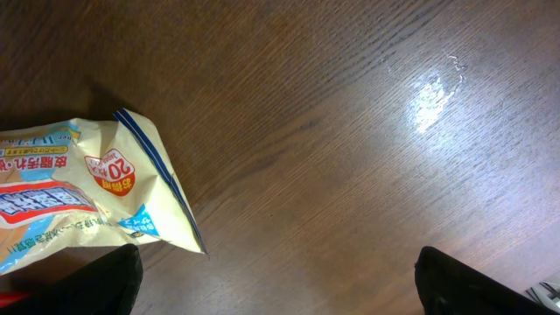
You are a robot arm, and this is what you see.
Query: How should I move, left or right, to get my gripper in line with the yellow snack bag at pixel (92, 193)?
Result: Left.
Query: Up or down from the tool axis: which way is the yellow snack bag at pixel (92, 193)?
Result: Down.
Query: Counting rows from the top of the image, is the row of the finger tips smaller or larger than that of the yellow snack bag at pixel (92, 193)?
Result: Larger.
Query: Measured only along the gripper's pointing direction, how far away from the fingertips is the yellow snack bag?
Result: Around 9.1 cm.
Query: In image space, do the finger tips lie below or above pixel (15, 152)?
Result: Below.
